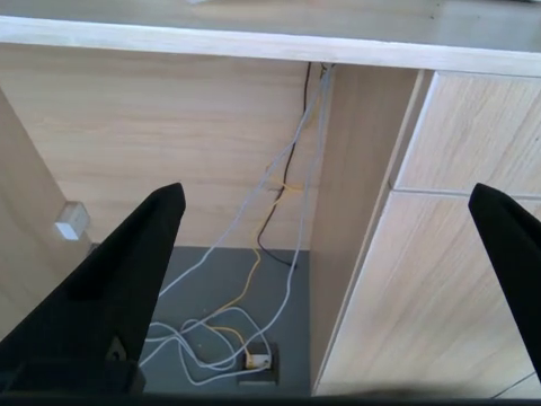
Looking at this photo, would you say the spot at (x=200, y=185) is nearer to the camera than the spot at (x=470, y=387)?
no
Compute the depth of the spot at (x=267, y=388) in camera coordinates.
103.3 cm
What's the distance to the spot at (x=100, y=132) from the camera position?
100.1 cm
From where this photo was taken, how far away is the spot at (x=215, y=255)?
128.5 cm
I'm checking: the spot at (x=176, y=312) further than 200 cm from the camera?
no
